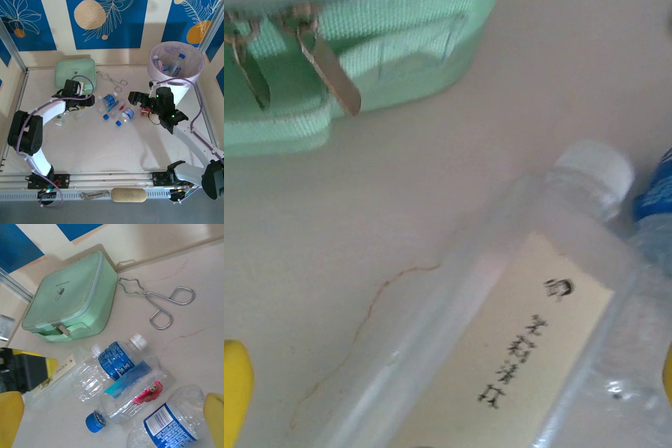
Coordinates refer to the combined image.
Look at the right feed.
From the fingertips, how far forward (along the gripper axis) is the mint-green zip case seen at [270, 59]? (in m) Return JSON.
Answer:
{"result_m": 0.052}
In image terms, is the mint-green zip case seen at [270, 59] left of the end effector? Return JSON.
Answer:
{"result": true}
